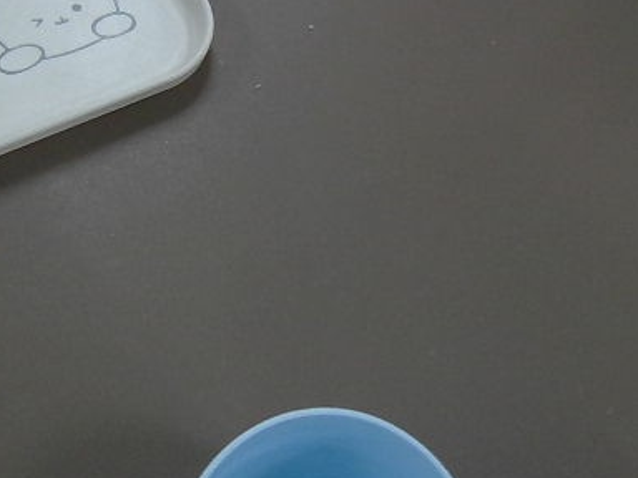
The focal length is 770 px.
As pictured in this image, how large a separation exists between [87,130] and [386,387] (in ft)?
0.51

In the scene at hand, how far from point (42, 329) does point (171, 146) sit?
0.09 meters

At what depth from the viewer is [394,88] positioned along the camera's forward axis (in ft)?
1.13

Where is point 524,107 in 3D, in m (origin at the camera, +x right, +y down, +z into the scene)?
(0.095, -0.061, 0.358)

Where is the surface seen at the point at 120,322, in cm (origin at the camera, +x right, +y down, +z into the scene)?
(-7.2, 3.0, 27.8)

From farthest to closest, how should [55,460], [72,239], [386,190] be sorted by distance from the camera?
[386,190], [72,239], [55,460]

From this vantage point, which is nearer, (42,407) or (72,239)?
(42,407)

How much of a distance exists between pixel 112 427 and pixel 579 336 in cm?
18.6

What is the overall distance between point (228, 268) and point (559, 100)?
0.587 ft

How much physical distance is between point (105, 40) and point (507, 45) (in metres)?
0.19

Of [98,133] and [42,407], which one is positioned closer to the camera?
[42,407]

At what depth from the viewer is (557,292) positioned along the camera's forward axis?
32.3cm

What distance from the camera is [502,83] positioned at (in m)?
0.36

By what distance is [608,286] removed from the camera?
0.33m

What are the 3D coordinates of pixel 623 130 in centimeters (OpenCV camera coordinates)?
(14.3, -5.1, 36.5)

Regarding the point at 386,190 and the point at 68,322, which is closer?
the point at 68,322

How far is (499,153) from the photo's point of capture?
1.129ft

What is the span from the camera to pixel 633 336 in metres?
0.32

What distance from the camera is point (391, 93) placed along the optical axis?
345mm

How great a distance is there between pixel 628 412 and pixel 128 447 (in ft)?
0.63

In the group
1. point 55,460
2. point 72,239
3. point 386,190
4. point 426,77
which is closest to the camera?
point 55,460

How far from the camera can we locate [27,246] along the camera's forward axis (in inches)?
11.08

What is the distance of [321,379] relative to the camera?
0.29m
